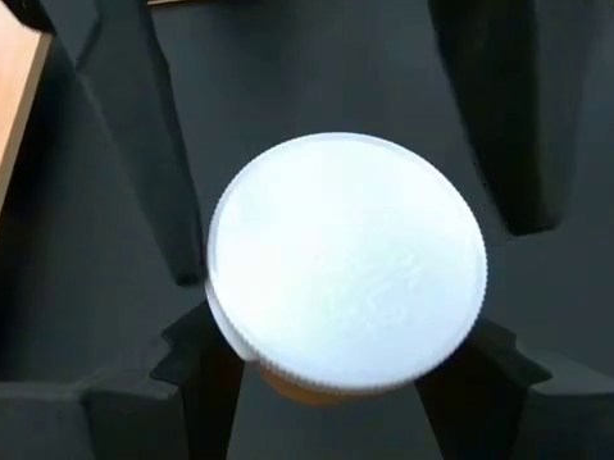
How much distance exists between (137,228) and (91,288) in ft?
0.17

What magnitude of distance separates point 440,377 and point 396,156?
46 mm

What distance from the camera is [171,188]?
0.209 ft

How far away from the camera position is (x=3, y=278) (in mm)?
281

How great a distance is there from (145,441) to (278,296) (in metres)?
0.03

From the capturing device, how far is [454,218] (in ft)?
0.22

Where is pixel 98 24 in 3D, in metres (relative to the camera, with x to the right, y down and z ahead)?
(-0.031, -0.030, 0.059)

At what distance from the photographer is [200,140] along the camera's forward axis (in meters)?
0.33

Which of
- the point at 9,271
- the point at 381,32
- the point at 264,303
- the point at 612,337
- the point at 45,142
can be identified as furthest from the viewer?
the point at 381,32

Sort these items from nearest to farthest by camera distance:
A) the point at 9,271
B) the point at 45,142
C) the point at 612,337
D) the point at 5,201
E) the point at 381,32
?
the point at 612,337
the point at 9,271
the point at 5,201
the point at 45,142
the point at 381,32

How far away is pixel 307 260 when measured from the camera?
62mm

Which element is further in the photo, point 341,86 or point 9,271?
point 341,86

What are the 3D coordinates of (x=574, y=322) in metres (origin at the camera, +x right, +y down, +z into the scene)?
(0.158, 0.055, 0.253)

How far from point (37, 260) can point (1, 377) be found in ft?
0.26

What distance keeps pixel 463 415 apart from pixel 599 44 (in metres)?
0.40

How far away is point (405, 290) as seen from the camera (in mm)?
61

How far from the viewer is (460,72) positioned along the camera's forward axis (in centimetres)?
9.3

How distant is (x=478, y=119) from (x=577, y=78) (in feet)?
0.06

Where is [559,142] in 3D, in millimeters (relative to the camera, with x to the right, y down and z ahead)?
(43, -15, 73)

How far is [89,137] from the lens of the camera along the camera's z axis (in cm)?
33.7

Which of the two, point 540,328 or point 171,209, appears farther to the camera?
point 540,328

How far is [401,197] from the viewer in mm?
67
